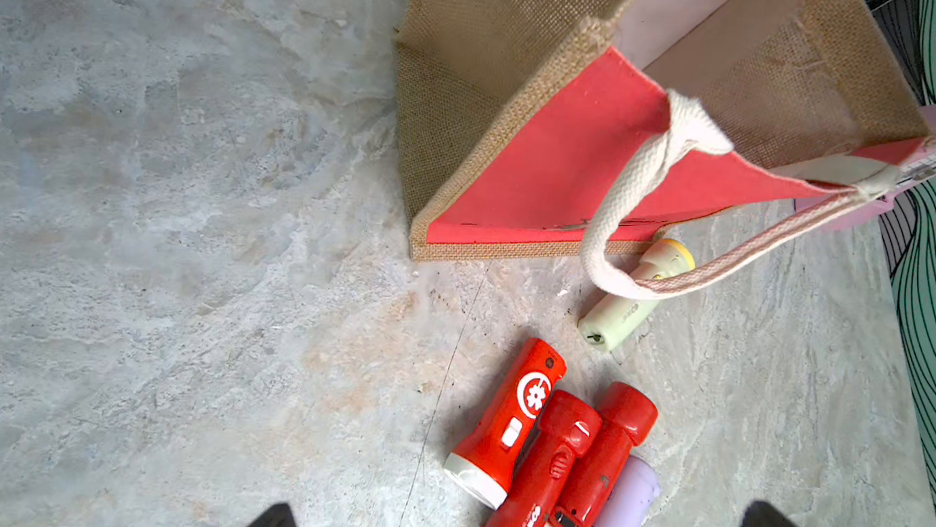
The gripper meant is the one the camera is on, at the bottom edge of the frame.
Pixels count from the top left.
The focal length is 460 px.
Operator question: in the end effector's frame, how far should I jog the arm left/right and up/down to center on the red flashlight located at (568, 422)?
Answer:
4.0 centimeters to the right, 17.2 centimeters down
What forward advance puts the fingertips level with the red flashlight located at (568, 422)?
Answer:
19.4 centimeters
